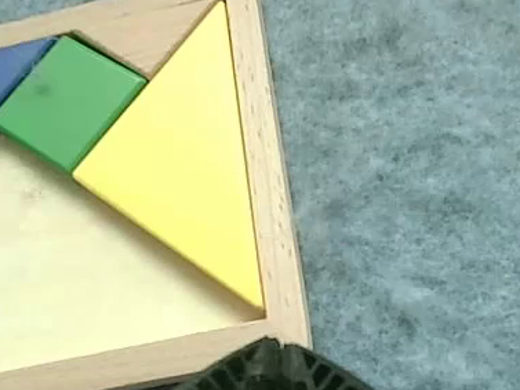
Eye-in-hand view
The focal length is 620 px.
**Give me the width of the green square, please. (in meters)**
I'd estimate 0.034 meters.

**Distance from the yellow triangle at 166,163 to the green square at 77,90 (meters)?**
Roughly 0.038 meters in a straight line.

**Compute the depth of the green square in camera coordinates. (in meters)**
I'd estimate 0.180 meters.

